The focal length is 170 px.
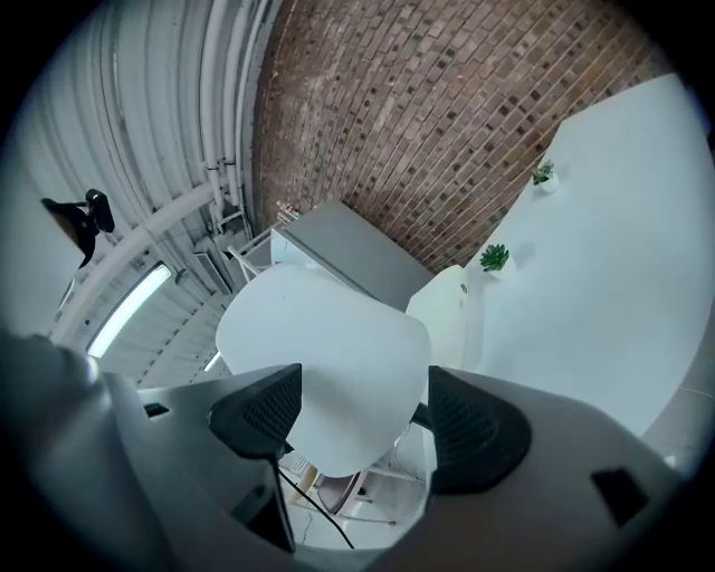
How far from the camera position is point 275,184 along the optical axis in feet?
4.60

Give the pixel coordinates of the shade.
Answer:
(325,359)

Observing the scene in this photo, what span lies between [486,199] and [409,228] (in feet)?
1.71

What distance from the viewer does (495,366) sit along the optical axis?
23.1 cm

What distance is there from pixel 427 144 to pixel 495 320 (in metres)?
0.91

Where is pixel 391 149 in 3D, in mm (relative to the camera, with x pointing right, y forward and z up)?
(182, 805, 773)

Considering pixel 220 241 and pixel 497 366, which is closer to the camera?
pixel 497 366

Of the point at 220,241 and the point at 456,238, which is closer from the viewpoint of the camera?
the point at 456,238

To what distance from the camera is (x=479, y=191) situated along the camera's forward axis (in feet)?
2.41

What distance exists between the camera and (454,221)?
3.043 feet

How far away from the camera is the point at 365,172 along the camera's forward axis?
38.43 inches

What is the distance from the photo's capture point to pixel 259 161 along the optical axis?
1269mm

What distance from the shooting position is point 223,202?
1350 millimetres

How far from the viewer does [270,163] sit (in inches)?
48.77

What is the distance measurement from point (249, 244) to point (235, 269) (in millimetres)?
1557

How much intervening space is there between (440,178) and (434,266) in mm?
635

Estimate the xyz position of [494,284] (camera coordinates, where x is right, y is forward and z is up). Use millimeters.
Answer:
(341, 361, 0)

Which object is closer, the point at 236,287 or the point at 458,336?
the point at 458,336
